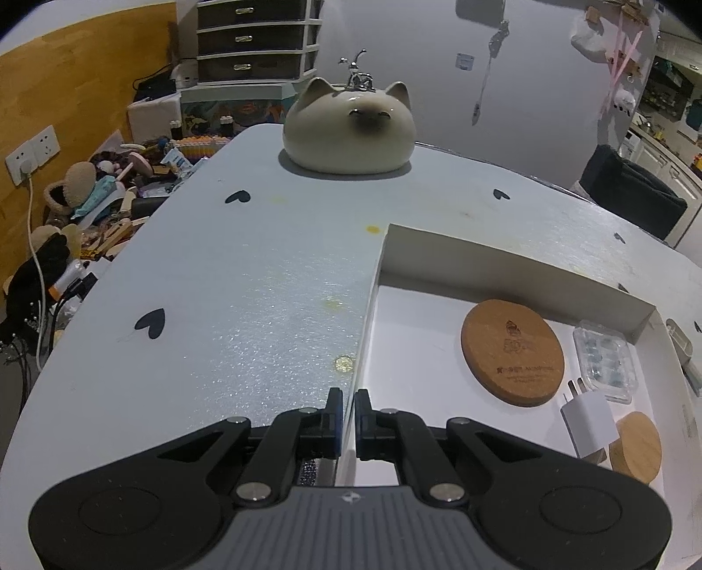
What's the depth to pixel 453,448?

around 8.5 centimeters

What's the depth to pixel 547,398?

around 21.5 centimeters

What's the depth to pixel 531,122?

around 83.6 centimeters

